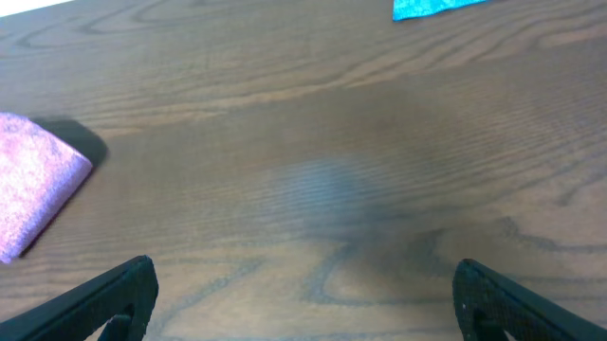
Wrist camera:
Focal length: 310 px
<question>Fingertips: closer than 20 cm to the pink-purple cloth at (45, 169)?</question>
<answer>no</answer>
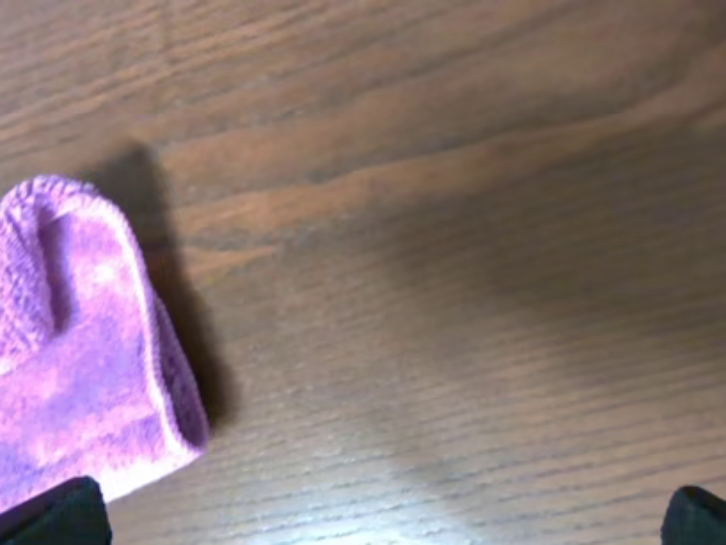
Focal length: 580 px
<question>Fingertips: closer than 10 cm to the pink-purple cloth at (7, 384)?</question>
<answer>no</answer>
